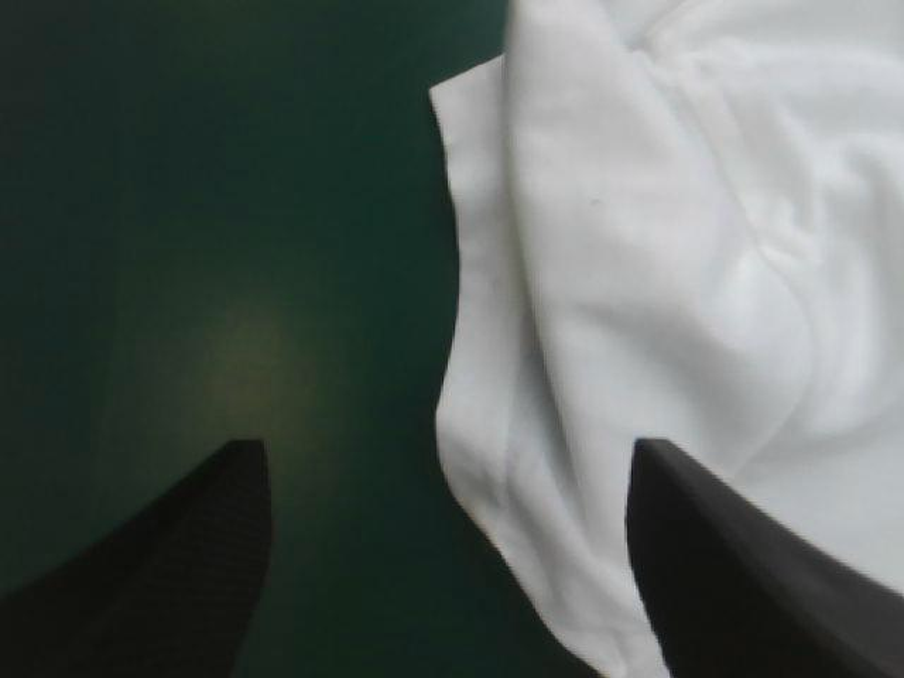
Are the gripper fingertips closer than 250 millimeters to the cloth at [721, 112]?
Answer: yes
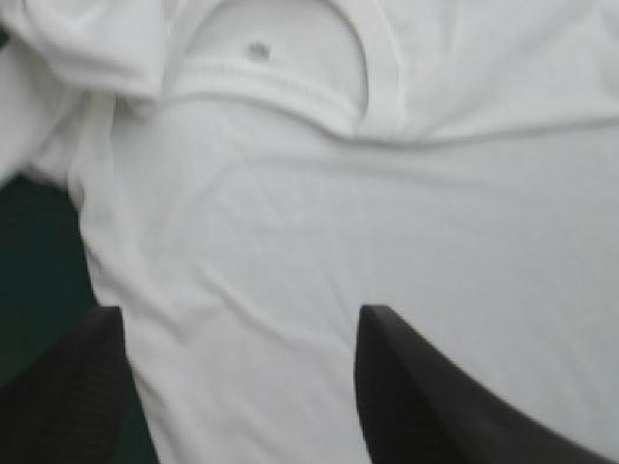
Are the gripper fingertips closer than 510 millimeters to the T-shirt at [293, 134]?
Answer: yes
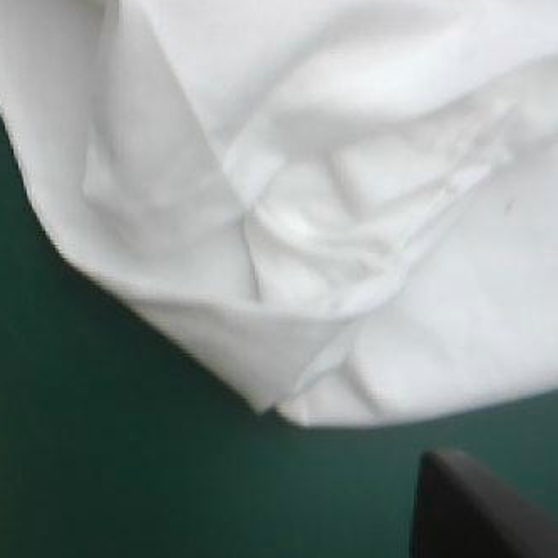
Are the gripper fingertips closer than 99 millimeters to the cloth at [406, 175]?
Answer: no
